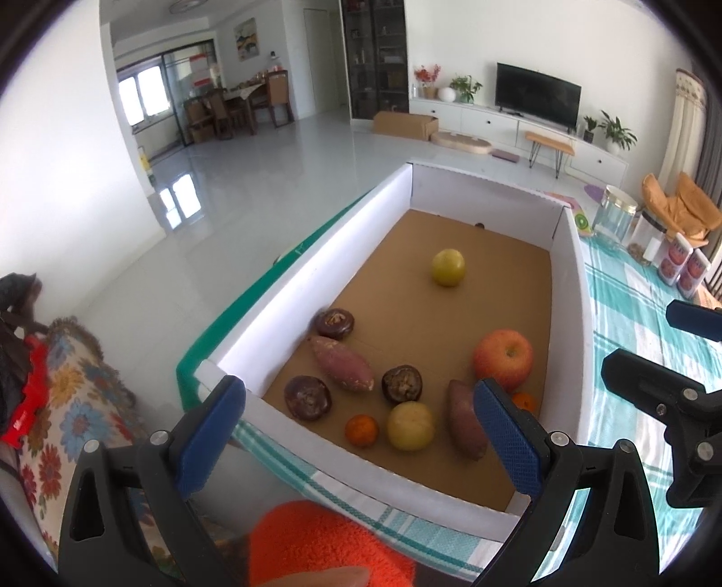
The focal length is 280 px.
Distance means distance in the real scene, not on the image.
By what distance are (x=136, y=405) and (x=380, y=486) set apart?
1.101 metres

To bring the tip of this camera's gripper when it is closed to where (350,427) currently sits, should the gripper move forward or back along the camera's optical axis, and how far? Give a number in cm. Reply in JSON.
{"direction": "forward", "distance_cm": 10.7}

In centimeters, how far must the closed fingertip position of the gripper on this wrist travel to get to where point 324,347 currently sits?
16.4

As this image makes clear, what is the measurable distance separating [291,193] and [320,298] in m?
1.670

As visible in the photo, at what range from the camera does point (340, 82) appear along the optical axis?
3.596 metres

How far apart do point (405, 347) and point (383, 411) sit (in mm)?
82

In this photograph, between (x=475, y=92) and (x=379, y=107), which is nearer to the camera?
(x=475, y=92)

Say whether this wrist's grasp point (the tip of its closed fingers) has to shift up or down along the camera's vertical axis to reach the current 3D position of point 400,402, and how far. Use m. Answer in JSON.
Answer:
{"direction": "down", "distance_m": 0.066}

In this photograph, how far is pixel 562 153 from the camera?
1.799 meters

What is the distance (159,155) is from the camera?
3447 mm

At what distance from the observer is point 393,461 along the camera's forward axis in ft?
0.761

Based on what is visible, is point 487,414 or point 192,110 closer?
point 487,414

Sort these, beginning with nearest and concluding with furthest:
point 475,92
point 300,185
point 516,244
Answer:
1. point 516,244
2. point 300,185
3. point 475,92

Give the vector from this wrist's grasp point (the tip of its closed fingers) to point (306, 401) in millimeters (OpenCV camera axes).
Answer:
(-49, 64, 123)

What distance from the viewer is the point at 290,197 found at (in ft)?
5.718

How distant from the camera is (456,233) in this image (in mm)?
456

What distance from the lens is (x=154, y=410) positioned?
0.758 metres

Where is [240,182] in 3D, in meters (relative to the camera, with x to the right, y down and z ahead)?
(-0.979, -0.978, 2.046)

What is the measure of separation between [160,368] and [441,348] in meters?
1.075

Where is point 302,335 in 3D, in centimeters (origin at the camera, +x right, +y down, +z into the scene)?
(-6.5, 4.3, 32.4)

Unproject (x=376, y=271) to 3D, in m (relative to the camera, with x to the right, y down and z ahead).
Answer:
(0.027, -0.040, 0.404)

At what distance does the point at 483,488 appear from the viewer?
0.202 m

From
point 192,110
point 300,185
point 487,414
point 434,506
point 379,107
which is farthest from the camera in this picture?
point 192,110

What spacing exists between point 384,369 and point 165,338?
110.7 centimetres

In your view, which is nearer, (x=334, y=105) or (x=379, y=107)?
(x=379, y=107)

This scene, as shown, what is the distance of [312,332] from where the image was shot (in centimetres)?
33.7

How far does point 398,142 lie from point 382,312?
8.607ft
